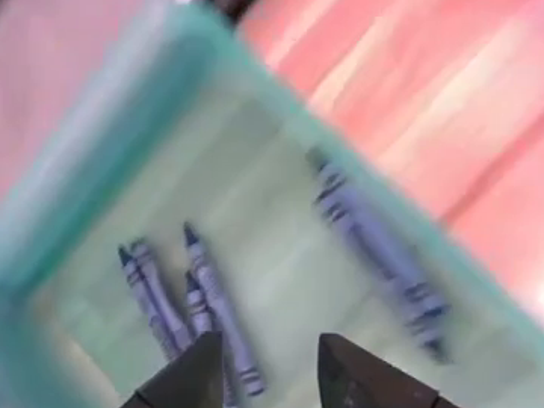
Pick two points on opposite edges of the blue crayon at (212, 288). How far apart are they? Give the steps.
Physical size ≈ 9.3 cm
Edge pixels: (184, 224), (258, 393)
Apparent size = √((258 - 184)² + (393 - 224)²) = 184 px
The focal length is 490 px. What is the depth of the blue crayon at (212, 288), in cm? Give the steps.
Depth = focal length · physical size / apparent size = 490 · 9.3 / 184 = 24.8 cm
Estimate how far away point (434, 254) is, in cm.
21.5
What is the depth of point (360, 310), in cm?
22.6
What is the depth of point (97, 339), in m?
0.275
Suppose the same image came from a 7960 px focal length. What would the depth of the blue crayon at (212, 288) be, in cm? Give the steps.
Depth = focal length · physical size / apparent size = 7960 · 9.3 / 184 = 402.3 cm
